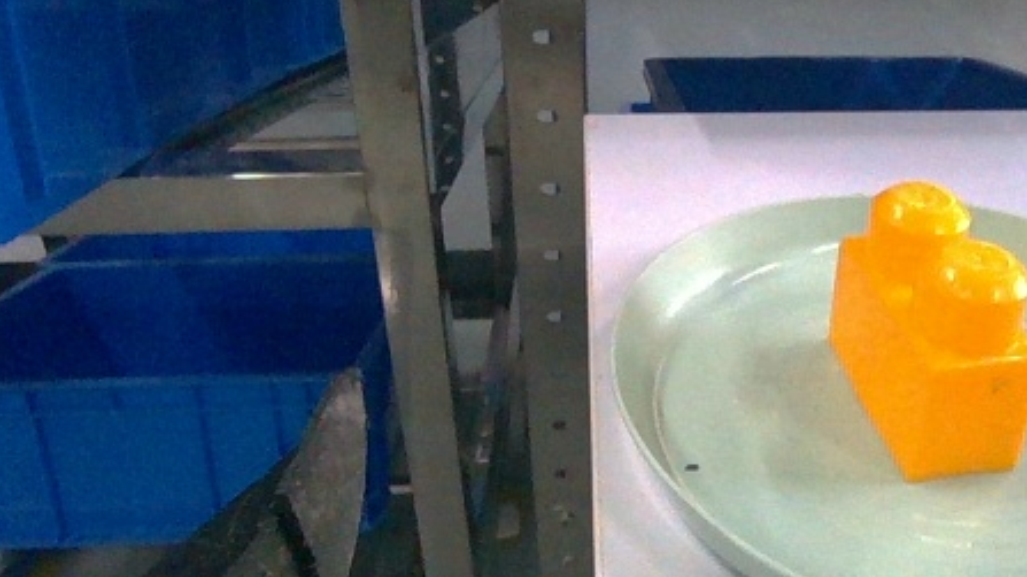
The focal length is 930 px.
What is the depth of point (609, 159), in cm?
40.8
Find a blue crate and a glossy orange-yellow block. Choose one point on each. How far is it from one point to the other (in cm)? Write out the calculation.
Blue crate: pixel (5, 417), depth ≈ 77.4 cm
Glossy orange-yellow block: pixel (940, 357), depth ≈ 22.0 cm
Difference across the image ≈ 61.9 cm
Depth difference = 77.4 - 22.0 = 55.4 cm
Distance = √(difference across the image² + depth difference²) = √(61.9² + 55.4²) = 83.1 cm
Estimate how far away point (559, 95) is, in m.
0.547
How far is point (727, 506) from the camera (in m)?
0.229
